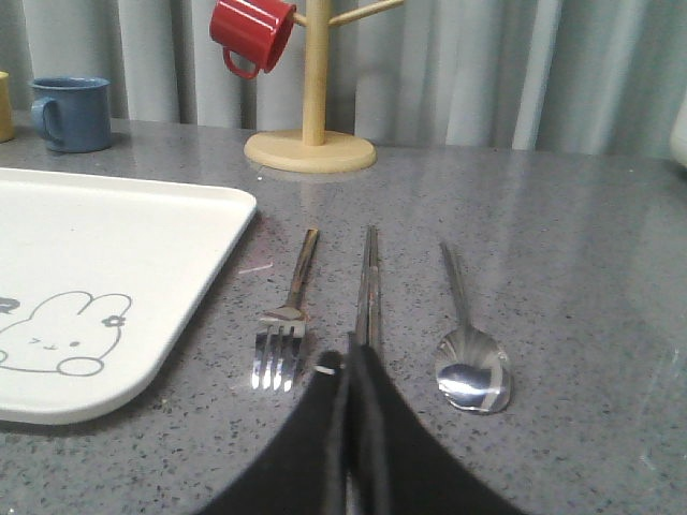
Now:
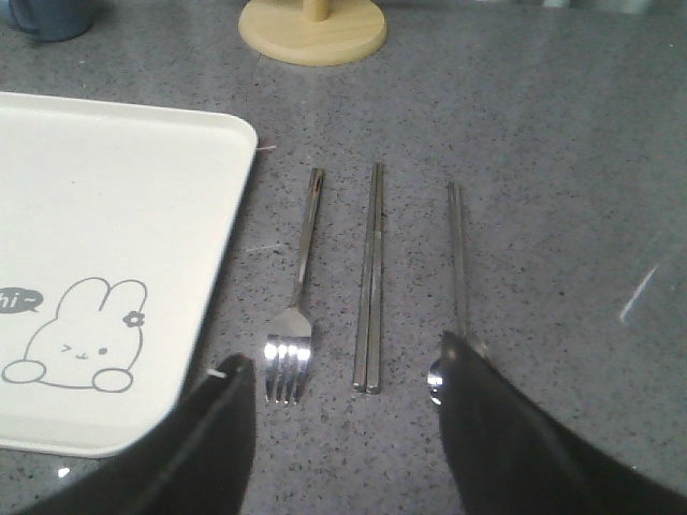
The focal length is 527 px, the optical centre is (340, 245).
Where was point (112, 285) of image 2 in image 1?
[95, 297]
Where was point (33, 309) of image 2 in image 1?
[7, 312]
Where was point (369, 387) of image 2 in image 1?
hidden
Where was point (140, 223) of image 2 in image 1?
[133, 257]
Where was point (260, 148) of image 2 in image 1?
[258, 215]
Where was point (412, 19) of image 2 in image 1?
[398, 152]
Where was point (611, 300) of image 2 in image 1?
[621, 323]
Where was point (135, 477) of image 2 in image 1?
on the gripper
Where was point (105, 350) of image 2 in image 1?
[77, 343]
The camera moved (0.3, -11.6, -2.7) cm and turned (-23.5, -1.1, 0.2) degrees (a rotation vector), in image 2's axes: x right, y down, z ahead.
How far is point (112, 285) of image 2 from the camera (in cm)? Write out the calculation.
In image 1: (95, 297)
Lens distortion: small
Without the rotation = (95, 297) rotated by (23.5, 1.1, -0.2) degrees = (96, 77)
Parallax in y = 77 − 285 = -208 px
Pixels from centre = 77 − 245 = -168 px
Depth = (focal length × move down − pixels from centre × move ahead) ÷ parallax = (527 × (-11.6) − (-168) × (-2.7)) ÷ (-208) = (-6113.2 − 453.6) ÷ (-208) = -6566.8 ÷ (-208) = 31.6 cm
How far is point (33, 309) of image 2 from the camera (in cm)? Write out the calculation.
In image 1: (7, 312)
Lens distortion: small
Without the rotation = (7, 312) rotated by (23.5, 1.1, -0.2) degrees = (10, 93)
Parallax in y = 93 − 309 = -216 px
Pixels from centre = 93 − 245 = -152 px
Depth = (focal length × move down − pixels from centre × move ahead) ÷ parallax = (527 × (-11.6) − (-152) × (-2.7)) ÷ (-216) = (-6113.2 − 410.4) ÷ (-216) = -6523.6 ÷ (-216) = 30.2 cm
